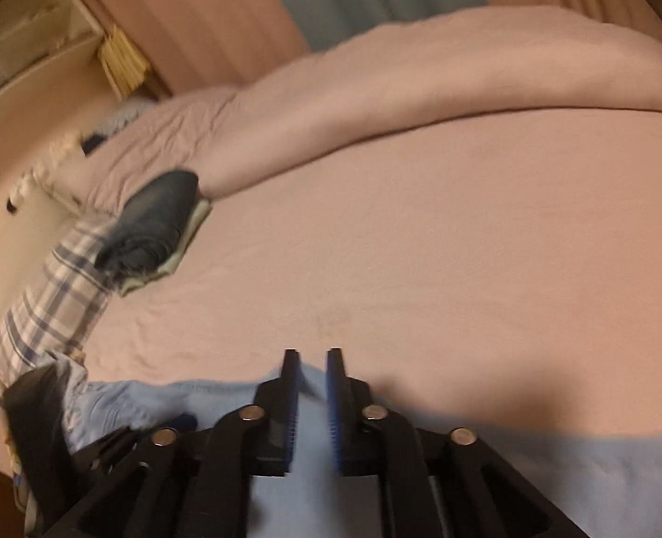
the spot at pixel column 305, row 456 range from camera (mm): 139
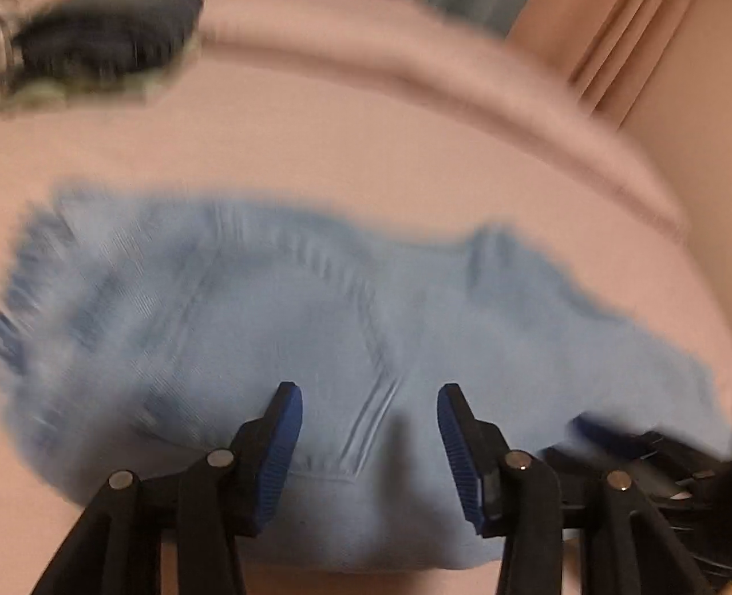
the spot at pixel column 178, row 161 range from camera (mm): 226
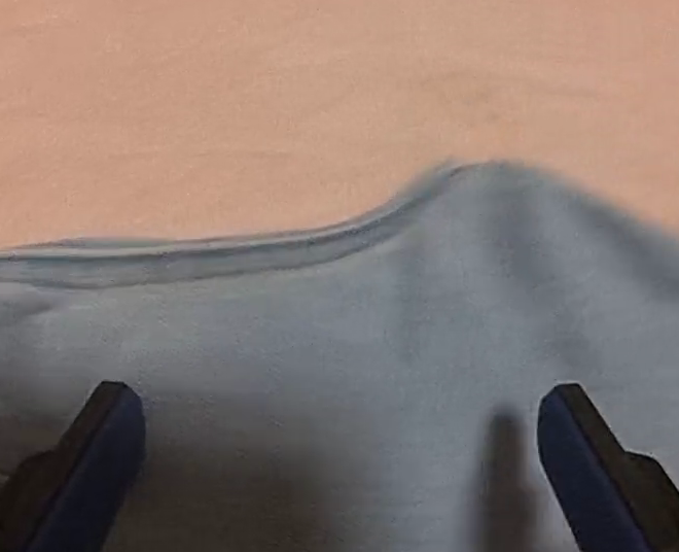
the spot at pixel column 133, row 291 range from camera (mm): 124
